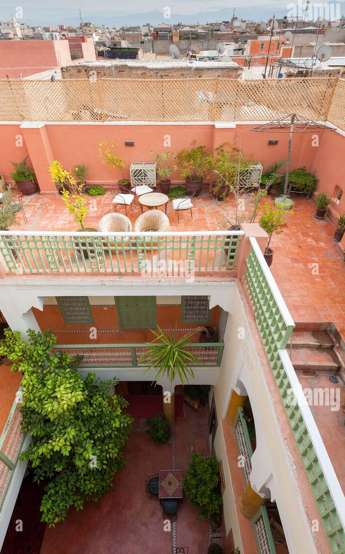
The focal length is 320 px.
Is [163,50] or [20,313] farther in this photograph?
[163,50]

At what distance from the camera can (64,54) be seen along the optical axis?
29.9 metres

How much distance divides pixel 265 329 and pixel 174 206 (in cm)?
473

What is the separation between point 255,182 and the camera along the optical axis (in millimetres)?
10057

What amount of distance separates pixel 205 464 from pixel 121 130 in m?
10.1

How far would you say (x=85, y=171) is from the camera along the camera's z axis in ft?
35.2

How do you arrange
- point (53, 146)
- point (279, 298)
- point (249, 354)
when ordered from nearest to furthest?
point (279, 298) < point (249, 354) < point (53, 146)

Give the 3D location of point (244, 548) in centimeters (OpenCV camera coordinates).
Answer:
(146, 552, 632)

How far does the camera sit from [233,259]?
6.72 metres

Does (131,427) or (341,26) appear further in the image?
(341,26)

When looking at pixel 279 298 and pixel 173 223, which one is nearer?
pixel 279 298

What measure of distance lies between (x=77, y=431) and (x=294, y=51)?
34.5 m

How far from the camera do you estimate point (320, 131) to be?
9.50 m

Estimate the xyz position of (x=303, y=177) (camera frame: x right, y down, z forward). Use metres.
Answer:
(4.04, -3.07, 10.24)

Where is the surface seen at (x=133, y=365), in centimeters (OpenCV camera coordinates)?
(-106, 237, 853)

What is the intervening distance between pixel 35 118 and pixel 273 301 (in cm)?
949

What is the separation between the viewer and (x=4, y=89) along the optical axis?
9883 millimetres

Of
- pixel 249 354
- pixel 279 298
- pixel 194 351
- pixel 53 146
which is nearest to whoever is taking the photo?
pixel 279 298

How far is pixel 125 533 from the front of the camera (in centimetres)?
892

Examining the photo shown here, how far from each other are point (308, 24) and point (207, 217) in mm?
55018

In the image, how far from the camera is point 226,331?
7.94 metres

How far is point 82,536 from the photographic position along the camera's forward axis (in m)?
8.84

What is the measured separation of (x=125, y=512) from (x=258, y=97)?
12.9m
